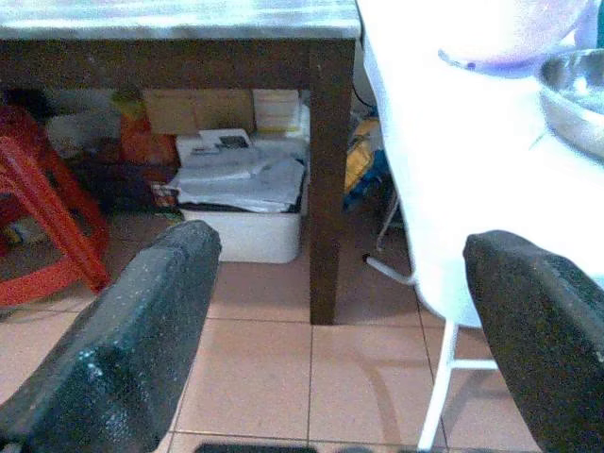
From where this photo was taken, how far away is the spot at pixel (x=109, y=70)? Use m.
Approx. 0.540 metres.

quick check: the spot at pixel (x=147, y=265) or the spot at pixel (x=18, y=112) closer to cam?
The spot at pixel (x=147, y=265).

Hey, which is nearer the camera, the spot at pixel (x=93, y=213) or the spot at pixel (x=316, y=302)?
The spot at pixel (x=316, y=302).

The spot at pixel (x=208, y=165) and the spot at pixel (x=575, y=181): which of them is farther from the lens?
The spot at pixel (x=208, y=165).

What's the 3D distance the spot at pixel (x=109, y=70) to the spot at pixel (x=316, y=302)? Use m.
Approx. 0.618 metres.

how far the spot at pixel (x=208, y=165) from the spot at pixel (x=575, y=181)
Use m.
Approx. 0.910 metres.

